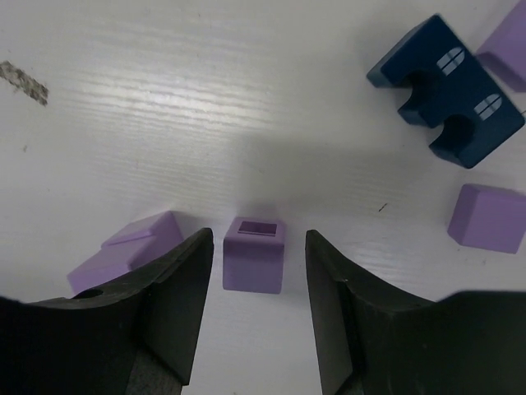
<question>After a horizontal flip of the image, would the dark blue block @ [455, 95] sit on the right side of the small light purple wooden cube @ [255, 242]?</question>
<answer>No</answer>
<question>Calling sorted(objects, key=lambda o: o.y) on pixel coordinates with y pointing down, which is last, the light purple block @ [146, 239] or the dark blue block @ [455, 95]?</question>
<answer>The light purple block</answer>
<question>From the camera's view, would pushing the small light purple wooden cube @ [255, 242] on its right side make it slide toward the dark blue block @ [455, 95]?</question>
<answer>No</answer>
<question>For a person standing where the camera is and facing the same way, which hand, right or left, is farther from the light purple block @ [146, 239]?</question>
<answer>Right</answer>
